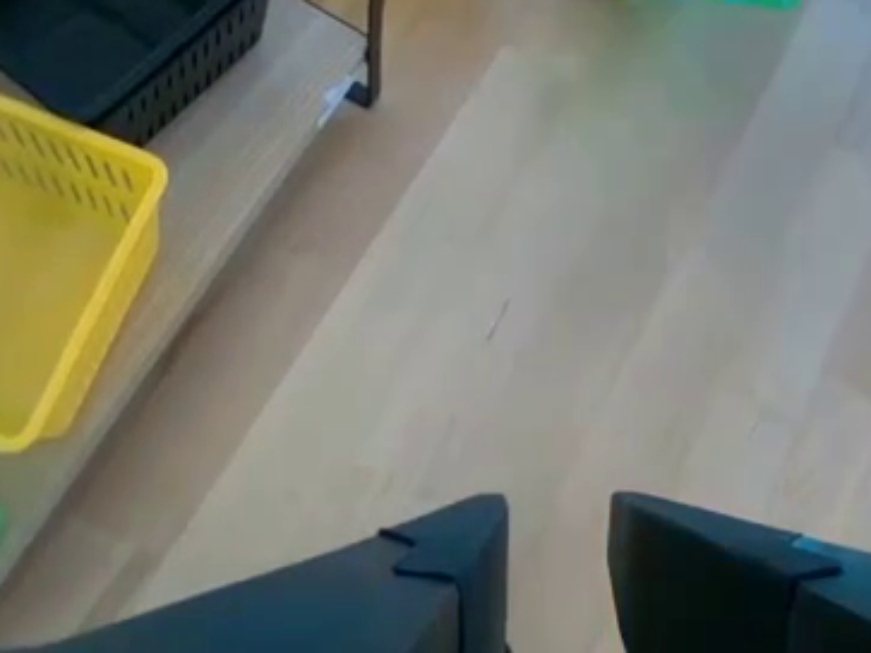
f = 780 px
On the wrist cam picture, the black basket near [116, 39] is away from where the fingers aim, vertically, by 9.0 centimetres up.
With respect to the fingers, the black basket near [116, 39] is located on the left.
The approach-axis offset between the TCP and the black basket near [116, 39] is 26.8 centimetres.
